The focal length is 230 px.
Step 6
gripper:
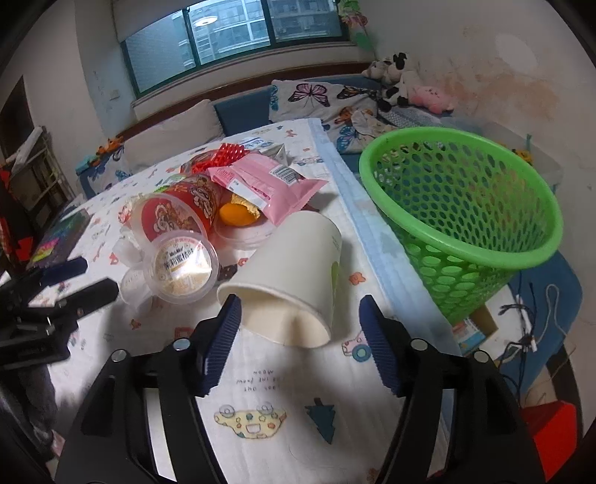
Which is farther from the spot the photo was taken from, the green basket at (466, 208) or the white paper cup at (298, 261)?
the green basket

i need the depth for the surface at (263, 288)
11.3 cm

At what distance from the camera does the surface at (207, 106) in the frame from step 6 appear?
102.3 cm

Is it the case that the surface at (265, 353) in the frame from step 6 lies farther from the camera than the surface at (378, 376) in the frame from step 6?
yes

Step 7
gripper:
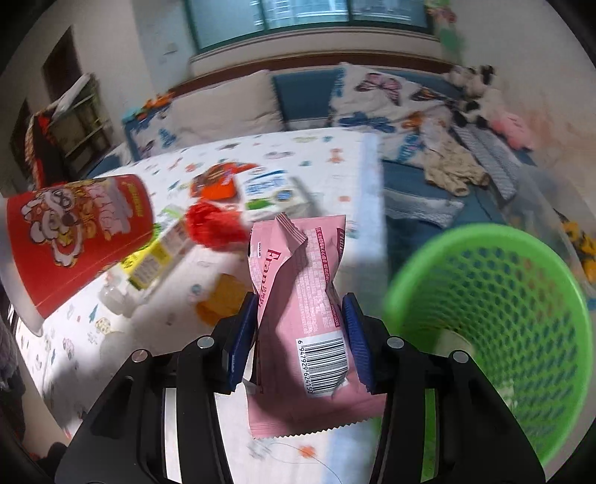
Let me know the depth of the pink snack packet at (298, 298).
11.1 cm

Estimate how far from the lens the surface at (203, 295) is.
23.0 cm

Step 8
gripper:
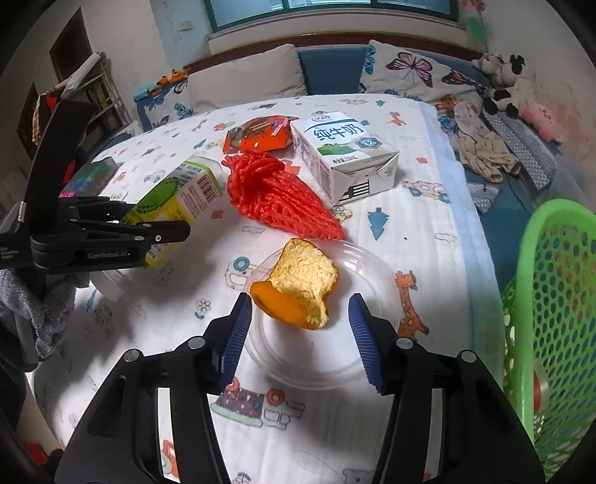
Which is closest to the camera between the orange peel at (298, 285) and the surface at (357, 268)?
the orange peel at (298, 285)

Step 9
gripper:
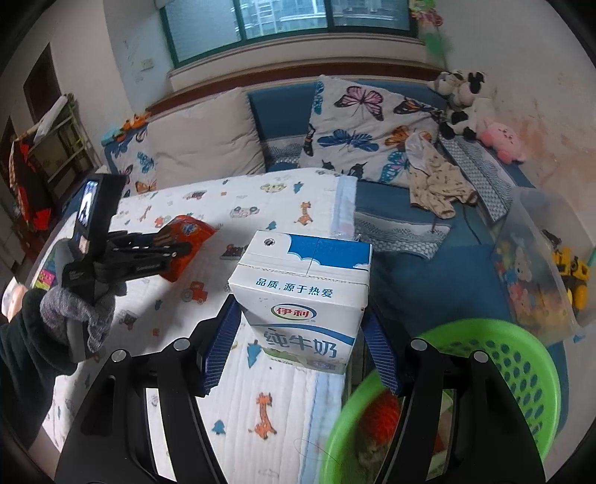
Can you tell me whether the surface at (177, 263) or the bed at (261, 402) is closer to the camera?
the bed at (261, 402)

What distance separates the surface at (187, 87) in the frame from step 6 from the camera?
145.7 cm

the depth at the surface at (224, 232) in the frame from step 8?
19.7 cm

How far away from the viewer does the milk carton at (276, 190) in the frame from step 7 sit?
26.2 cm

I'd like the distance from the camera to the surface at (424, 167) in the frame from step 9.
76.7 cm

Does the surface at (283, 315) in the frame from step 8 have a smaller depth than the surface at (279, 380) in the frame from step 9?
yes

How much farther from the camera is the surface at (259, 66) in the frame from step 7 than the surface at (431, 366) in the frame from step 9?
106.5 cm

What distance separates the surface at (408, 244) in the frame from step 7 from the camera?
59.0 cm

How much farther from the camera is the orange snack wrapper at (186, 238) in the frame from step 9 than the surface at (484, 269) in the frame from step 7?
7.9 cm

